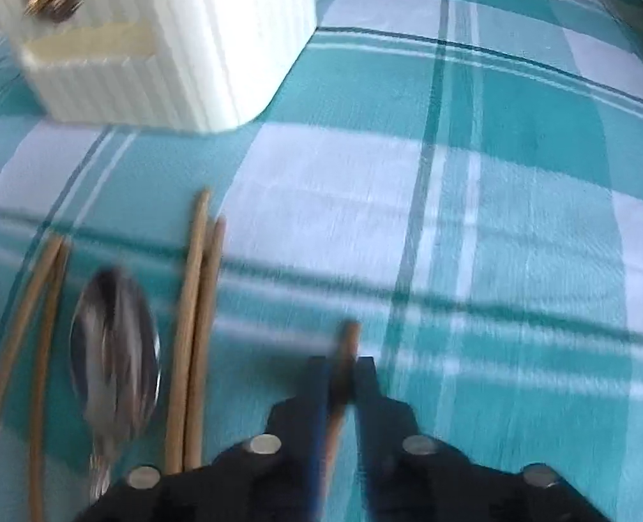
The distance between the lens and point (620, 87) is 0.193 meters.
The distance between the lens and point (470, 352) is 0.126 meters.
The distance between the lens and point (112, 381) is 0.110 meters.
